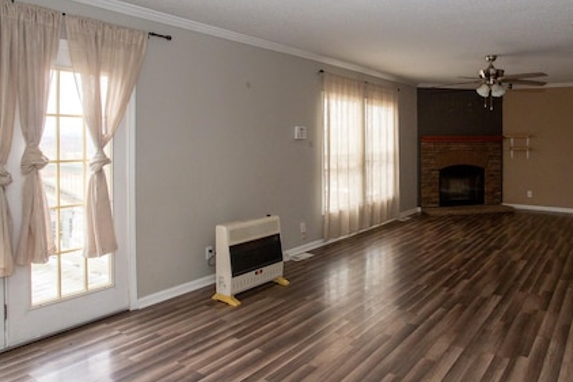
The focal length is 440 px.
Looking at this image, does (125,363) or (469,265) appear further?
(469,265)

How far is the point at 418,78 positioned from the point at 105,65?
17.2 feet

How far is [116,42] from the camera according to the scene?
358 centimetres

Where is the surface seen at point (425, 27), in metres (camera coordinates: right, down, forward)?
(1.33, -1.56, 3.96)

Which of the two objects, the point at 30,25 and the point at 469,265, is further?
the point at 469,265

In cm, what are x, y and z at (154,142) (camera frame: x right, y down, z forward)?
(-112, -43, 395)

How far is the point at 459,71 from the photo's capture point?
6.36m

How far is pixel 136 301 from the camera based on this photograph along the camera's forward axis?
13.1 feet

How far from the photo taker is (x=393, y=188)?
23.8ft

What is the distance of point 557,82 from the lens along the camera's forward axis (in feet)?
24.0

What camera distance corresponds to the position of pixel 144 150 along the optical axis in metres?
3.89

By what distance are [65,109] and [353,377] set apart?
2.77 m

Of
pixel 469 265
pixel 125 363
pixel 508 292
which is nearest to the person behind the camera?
pixel 125 363

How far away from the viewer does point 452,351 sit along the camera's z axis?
9.52ft

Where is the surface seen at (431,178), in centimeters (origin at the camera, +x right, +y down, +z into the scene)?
(283, -24, 827)

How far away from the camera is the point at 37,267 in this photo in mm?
3420

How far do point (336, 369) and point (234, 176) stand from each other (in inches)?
94.0

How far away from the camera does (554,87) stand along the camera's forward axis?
7634 millimetres

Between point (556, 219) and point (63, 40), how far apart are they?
7.56 metres

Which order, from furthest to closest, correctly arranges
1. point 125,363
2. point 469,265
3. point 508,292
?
1. point 469,265
2. point 508,292
3. point 125,363

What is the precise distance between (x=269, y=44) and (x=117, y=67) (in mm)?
1802

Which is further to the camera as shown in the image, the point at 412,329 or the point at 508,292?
the point at 508,292

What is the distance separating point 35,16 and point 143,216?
169cm
